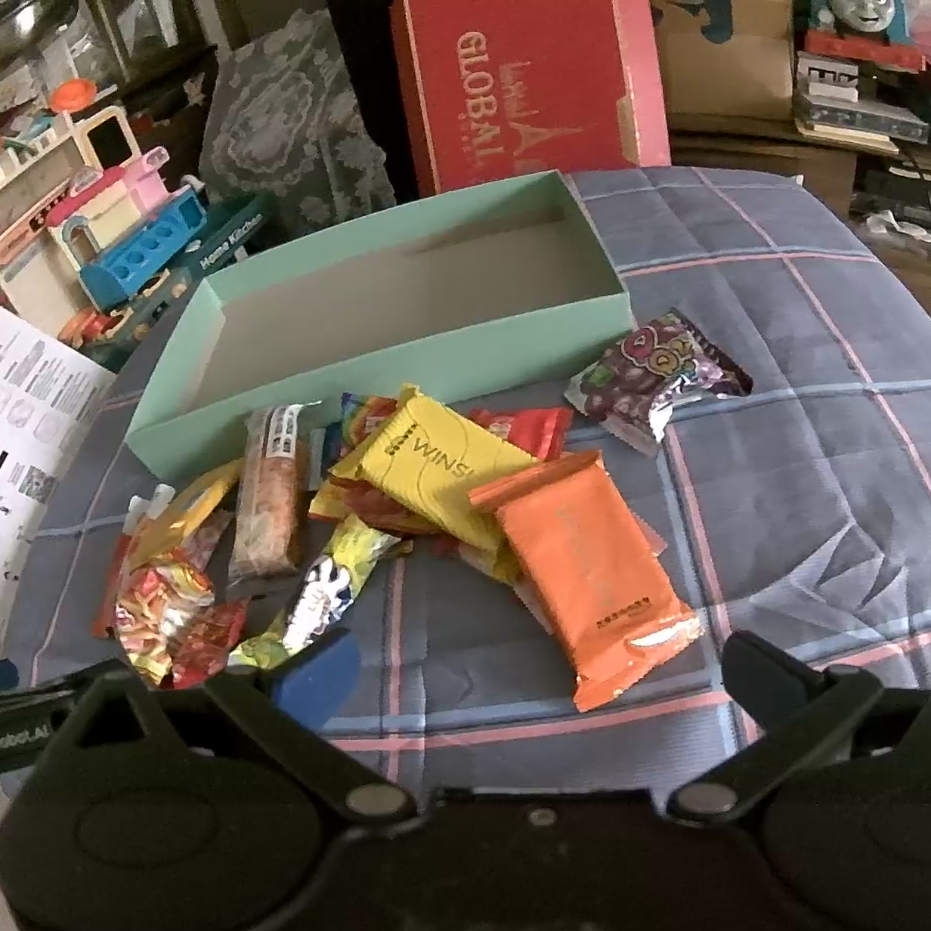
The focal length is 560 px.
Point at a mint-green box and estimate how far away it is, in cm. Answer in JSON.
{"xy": [473, 291], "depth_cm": 45.1}
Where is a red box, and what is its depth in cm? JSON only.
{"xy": [511, 87], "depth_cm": 57.8}
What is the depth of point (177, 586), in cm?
26.4
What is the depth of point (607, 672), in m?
0.239
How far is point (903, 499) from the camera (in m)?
0.277
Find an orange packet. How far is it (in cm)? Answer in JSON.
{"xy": [612, 605], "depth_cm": 24.5}
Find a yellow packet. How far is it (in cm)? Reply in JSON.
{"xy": [427, 455], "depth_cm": 28.8}
